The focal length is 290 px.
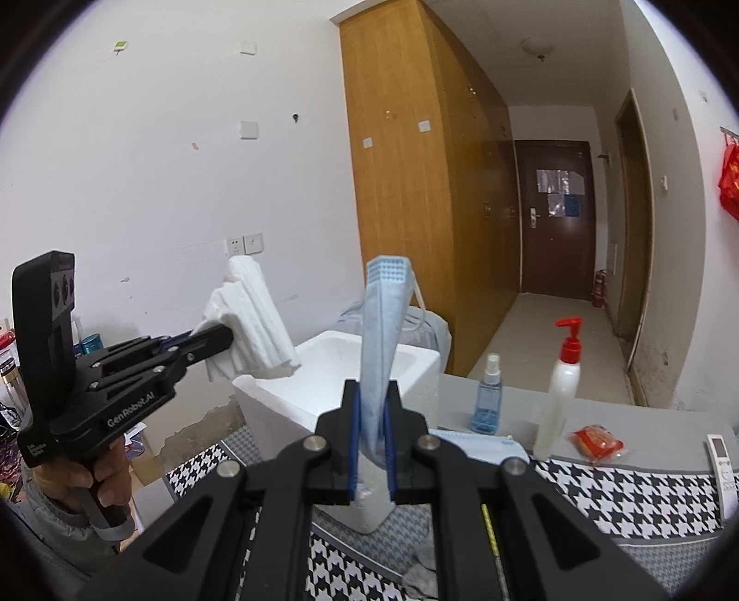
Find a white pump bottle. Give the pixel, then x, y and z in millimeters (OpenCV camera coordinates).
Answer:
[564,389], at (228, 88, 267)

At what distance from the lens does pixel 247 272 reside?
0.21m

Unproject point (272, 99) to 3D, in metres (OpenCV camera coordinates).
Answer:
(-0.469, -1.033, 1.008)

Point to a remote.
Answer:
(723, 463)

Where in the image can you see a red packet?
(598, 442)

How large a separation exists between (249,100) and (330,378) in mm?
1281

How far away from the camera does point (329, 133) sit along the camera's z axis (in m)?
1.33

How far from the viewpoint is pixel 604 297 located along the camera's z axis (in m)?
2.54

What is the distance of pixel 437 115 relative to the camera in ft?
3.67

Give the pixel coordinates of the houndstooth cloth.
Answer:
[624, 490]

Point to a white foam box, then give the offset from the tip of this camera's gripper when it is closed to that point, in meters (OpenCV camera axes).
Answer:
(333, 384), offset (-0.056, 0.068, 0.281)

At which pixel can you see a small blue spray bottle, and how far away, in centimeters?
(487, 398), 36.5 centimeters

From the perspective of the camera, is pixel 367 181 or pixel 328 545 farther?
pixel 367 181

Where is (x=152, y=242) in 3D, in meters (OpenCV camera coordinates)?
(-0.782, -0.258, 0.770)

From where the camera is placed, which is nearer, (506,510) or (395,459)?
(506,510)

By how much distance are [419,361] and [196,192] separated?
1.06 meters

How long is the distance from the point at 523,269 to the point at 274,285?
3286 mm

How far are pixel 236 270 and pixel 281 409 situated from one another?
0.422 ft

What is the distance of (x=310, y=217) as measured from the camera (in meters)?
1.34

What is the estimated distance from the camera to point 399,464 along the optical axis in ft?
0.24

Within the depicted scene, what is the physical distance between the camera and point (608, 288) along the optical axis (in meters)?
2.40

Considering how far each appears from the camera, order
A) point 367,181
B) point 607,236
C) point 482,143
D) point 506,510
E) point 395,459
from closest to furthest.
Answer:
point 506,510 < point 395,459 < point 367,181 < point 482,143 < point 607,236

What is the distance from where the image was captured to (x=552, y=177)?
2.69 meters
